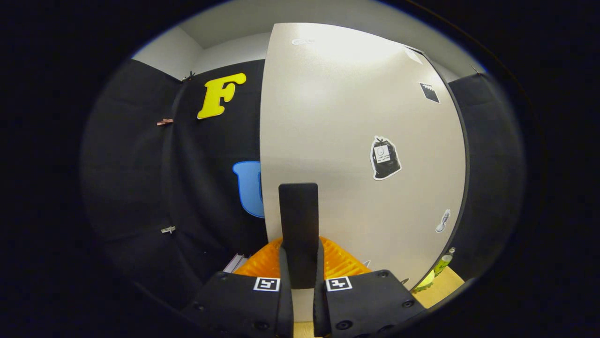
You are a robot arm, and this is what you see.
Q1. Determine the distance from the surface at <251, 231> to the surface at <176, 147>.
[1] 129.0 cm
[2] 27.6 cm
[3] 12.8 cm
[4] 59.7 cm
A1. 4

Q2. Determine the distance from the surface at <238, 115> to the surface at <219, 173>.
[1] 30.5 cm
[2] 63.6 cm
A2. 1

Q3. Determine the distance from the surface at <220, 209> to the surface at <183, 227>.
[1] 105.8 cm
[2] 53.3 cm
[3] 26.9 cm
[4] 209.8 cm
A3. 3

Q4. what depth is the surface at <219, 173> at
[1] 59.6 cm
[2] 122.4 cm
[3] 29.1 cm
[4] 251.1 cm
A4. 1

